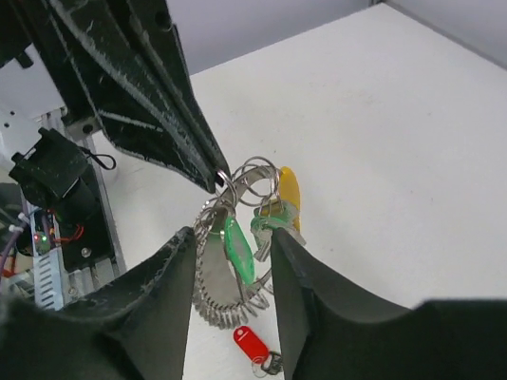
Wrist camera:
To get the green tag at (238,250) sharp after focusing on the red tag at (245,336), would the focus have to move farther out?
No.

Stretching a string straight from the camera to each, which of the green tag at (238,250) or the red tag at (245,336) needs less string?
The green tag.

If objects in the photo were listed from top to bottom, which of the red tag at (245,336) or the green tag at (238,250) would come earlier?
The green tag.

